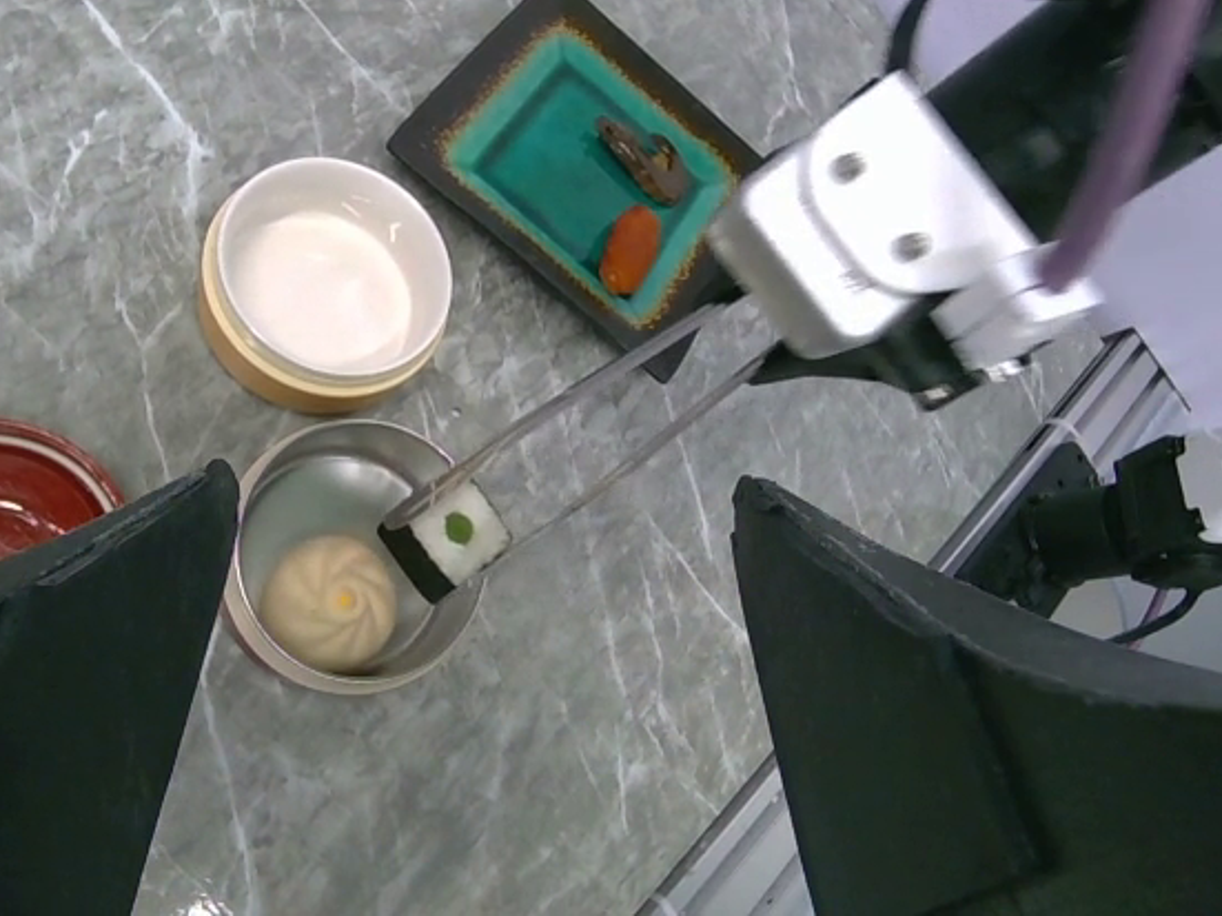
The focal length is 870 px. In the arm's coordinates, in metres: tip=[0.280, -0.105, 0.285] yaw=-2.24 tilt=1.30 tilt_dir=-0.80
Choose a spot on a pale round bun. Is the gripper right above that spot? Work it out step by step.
Pale round bun: pixel (329, 595)
Spot straight below the gripper: (253, 634)
Offset right in the picture ≈ 0.028 m
Offset up in the picture ≈ 0.017 m
Picture right, in the arm's axes = (cos(yaw), sin(yaw)) = (cos(-2.24), sin(-2.24)) = (-0.620, -0.784)
Picture up, in the arm's axes = (-sin(yaw), cos(yaw)) = (0.784, -0.620)
Move = offset right × picture right + offset up × picture up = 0.028 × (-0.620, -0.784) + 0.017 × (0.784, -0.620) = (-0.004, -0.032) m
New position = tip + move = (0.280, -0.105) + (-0.004, -0.032) = (0.276, -0.137) m
Length of the move = √((-0.004)² + (-0.032)²) = 0.032 m
Lined up (within 0.02 m)? 0.032 ≥ 0.02, so no
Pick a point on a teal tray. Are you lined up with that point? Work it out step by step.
Teal tray: pixel (502, 138)
Spot straight below the gripper: (253, 634)
Offset right in the picture ≈ 0.111 m
Offset up in the picture ≈ 0.295 m
Picture right, in the arm's axes = (cos(yaw), sin(yaw)) = (cos(-2.24), sin(-2.24)) = (-0.620, -0.784)
Picture up, in the arm's axes = (-sin(yaw), cos(yaw)) = (0.784, -0.620)
Move = offset right × picture right + offset up × picture up = 0.111 × (-0.620, -0.784) + 0.295 × (0.784, -0.620) = (0.162, -0.270) m
New position = tip + move = (0.280, -0.105) + (0.162, -0.270) = (0.442, -0.375) m
Length of the move = √(0.162² + (-0.270)²) = 0.315 m
Lined up (within 0.02 m)? 0.315 ≥ 0.02, so no
